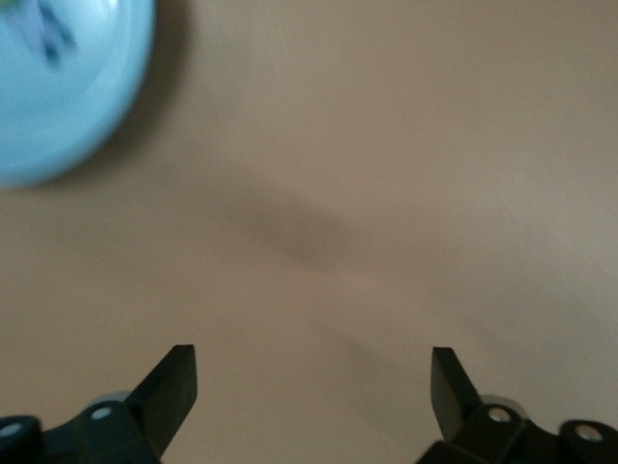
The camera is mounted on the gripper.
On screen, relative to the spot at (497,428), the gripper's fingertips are higher.
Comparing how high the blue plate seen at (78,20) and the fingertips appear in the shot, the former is higher.
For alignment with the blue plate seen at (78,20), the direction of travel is left.
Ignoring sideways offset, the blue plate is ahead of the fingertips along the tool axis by 68 millimeters.
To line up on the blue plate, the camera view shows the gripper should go up.
